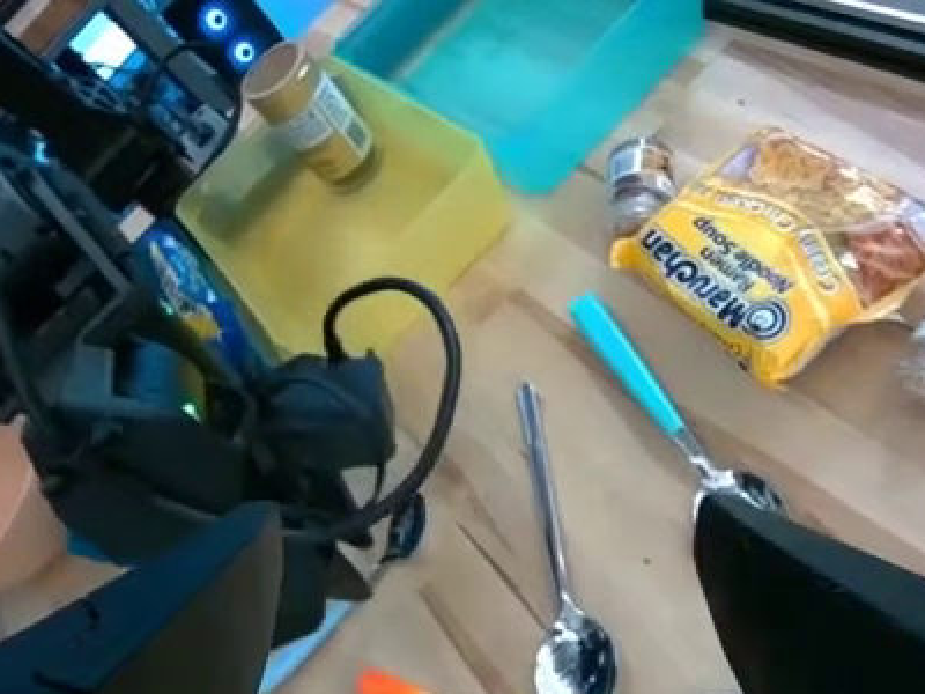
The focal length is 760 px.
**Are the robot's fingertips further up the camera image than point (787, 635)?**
yes

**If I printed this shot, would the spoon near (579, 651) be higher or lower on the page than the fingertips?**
lower

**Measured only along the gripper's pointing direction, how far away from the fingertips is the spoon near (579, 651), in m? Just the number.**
0.198

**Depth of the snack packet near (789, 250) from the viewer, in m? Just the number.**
0.365

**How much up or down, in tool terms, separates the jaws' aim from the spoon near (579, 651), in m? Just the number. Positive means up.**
-0.176

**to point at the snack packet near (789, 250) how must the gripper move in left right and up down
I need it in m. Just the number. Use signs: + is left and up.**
[-0.162, +0.000]

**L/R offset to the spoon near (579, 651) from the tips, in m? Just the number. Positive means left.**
-0.058

